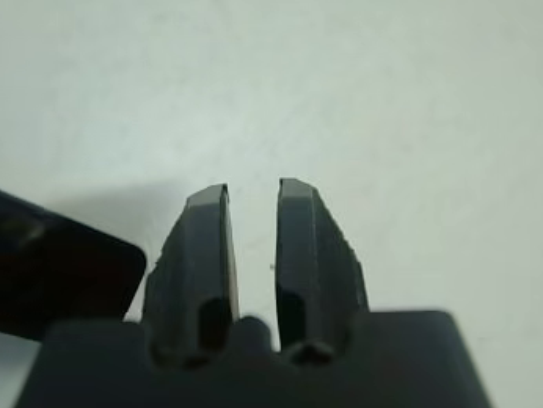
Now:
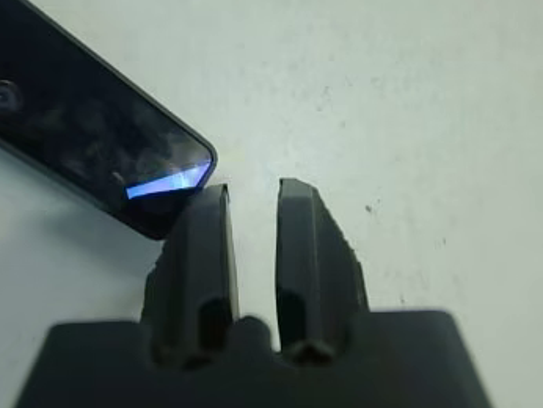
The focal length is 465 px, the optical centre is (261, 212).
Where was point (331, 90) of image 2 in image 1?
[223, 160]
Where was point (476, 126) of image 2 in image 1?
[371, 166]
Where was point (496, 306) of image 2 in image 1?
hidden
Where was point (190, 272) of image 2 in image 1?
on the gripper
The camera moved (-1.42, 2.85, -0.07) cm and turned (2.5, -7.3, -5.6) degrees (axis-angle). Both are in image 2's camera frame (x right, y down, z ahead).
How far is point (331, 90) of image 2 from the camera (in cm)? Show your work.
Same point in image 1: (223, 160)
Lens distortion: small
With the camera's turn undone = (223, 160) rotated by (-2.5, 7.3, 5.6) degrees = (287, 180)
Parallax in y = 180 - 90 = 90 px
Pixels from centre = 180 - 212 = -32 px
Depth = (focal length * move down - pixels from centre * move ahead) / parallax = (465 * 2.85 - (-32) * (-0.07)) / 90 = (1325.25 - 2.24) / 90 = 1323.01 / 90 = 14.7 cm
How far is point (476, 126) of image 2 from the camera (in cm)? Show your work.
Same point in image 1: (371, 166)
Lens distortion: small
With the camera's turn undone = (371, 166) rotated by (-2.5, 7.3, 5.6) degrees = (439, 199)
Parallax in y = 199 - 126 = 73 px
Pixels from centre = 199 - 212 = -13 px
Depth = (focal length * move down - pixels from centre * move ahead) / parallax = (465 * 2.85 - (-13) * (-0.07)) / 73 = (1325.25 - 0.91) / 73 = 1324.34 / 73 = 18.1 cm
